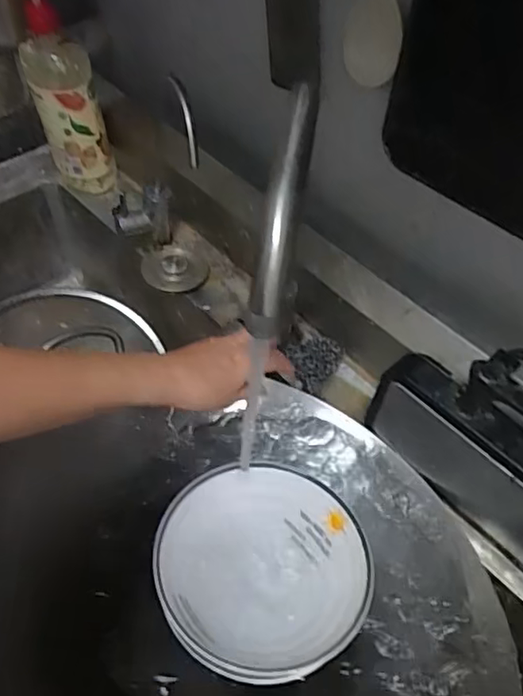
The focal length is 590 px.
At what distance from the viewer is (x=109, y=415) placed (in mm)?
607

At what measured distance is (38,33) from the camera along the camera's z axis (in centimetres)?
76.8

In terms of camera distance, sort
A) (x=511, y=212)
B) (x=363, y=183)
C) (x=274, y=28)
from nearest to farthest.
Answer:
(x=511, y=212) → (x=363, y=183) → (x=274, y=28)

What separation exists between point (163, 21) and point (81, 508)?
0.782 meters

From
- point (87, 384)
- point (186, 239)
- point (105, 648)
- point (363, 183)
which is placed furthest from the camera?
point (186, 239)

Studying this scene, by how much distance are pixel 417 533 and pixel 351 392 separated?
19.1 centimetres

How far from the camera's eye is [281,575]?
532mm

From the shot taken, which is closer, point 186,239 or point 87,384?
point 87,384

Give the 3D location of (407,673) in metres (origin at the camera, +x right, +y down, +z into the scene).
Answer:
(0.127, 0.282, 0.502)

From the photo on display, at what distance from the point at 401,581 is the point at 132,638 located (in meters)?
0.255

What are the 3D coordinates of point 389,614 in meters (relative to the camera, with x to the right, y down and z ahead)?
(0.116, 0.243, 0.530)

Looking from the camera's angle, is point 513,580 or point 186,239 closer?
point 513,580

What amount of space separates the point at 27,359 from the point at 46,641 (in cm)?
24.8

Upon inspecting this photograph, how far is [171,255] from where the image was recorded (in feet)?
2.729

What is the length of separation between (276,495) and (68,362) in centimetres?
23.4

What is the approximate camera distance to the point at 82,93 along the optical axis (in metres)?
0.806

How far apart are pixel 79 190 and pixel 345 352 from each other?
1.688 feet

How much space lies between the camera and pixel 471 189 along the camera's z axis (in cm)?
55.8

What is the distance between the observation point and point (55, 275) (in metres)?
1.111

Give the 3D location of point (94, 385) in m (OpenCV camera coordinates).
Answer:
(-0.128, 0.029, 0.445)

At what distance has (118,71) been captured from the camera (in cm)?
115.0

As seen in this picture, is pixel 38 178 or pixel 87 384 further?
pixel 38 178

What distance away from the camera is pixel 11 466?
553 millimetres
